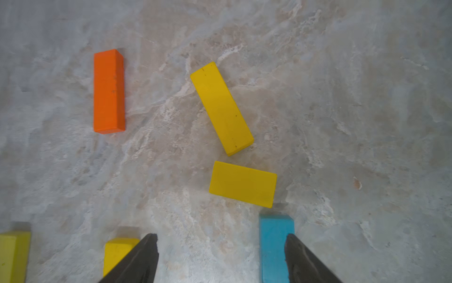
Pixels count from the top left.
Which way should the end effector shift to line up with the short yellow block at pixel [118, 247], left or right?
left

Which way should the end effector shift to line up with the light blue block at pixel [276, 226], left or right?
right

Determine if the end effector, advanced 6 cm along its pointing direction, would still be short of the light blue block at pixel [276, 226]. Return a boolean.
false

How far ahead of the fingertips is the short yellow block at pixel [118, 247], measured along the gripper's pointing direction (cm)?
3.8 cm

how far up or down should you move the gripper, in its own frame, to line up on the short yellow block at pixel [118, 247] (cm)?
6.4 cm down

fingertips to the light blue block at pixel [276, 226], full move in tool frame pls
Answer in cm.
5.2 cm right, 3.5 cm down, 3.9 cm forward

